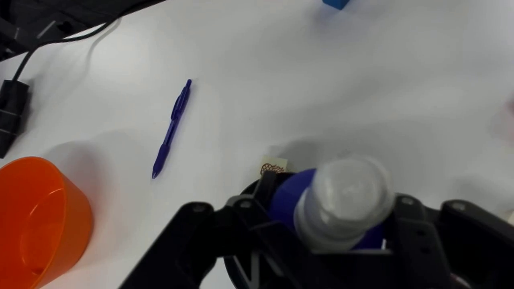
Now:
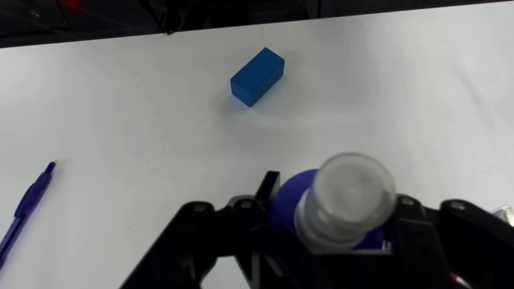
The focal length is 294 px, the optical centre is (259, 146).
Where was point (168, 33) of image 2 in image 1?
out of view
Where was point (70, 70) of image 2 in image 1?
[190, 14]
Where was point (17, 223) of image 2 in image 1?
[174, 123]
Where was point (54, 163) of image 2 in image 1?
[190, 80]
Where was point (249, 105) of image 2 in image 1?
[340, 8]
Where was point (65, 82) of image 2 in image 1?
[188, 23]
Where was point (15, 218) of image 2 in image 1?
[171, 120]
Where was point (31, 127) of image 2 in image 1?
[171, 59]
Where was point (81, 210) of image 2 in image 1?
[213, 111]
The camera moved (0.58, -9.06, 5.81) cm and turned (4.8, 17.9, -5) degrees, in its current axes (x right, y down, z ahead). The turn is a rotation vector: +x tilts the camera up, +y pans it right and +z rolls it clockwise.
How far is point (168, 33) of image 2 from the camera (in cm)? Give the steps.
Same point in image 1: out of view, so can't triangulate
Depth by eye ≈ 38.5 cm
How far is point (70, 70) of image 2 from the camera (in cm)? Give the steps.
Same point in image 1: (190, 14)
Lens distortion: small
Without the rotation = (190, 14) rotated by (-4.8, -17.9, 5) degrees = (99, 18)
Shift in y = 18 - 70 = -52 px
Pixels from centre = 18 - 146 = -128 px
Depth = (focal length * move down - pixels from centre * move ahead) / shift = (294 * (-9.06) - (-128) * 5.81) / (-52) = (-2663.64 - (-743.68)) / (-52) = -1919.96 / (-52) = 36.9 cm
